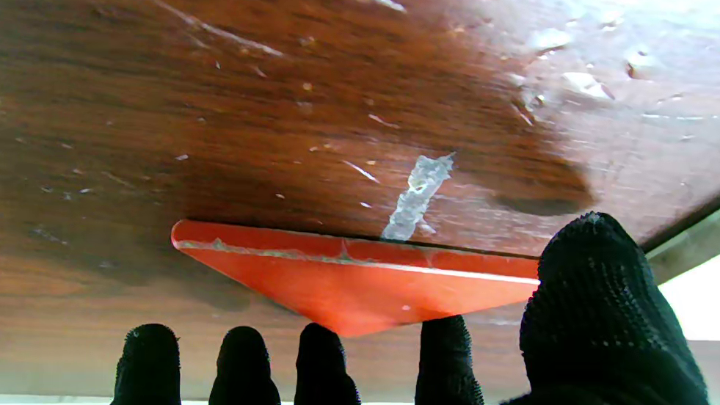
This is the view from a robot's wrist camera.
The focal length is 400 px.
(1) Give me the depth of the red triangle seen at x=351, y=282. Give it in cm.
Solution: 12.3 cm
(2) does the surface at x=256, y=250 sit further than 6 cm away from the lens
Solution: yes
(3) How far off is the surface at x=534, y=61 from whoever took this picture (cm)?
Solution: 7.4 cm
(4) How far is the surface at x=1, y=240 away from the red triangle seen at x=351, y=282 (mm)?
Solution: 111 mm
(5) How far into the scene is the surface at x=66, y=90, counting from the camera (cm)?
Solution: 7.4 cm
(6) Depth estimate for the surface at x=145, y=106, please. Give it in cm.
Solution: 7.8 cm
